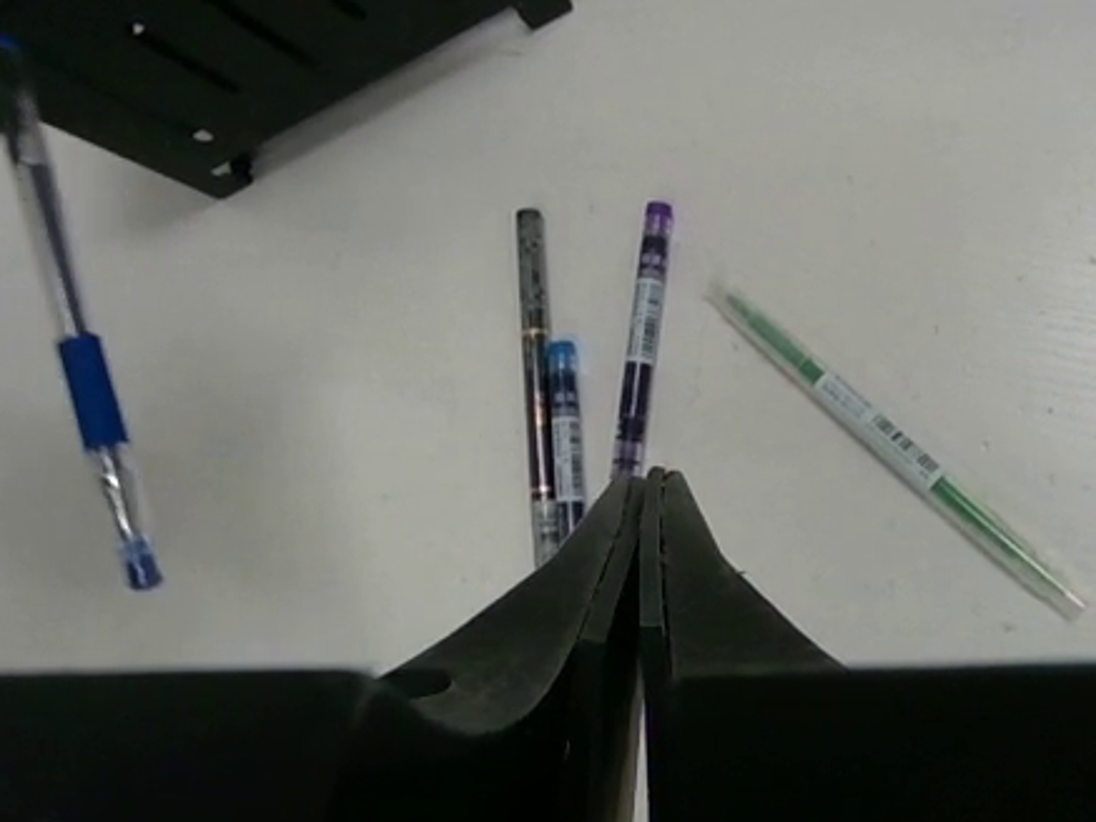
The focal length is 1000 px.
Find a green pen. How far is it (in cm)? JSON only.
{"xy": [894, 447], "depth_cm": 30.3}
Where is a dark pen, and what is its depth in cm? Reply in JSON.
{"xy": [532, 322], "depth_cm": 36.3}
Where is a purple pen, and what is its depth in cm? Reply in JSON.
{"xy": [640, 322], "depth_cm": 34.6}
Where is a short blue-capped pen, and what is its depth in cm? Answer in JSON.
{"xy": [563, 419], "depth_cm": 35.0}
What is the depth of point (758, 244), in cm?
33.8
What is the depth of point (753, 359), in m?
0.330
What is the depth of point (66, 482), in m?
0.443
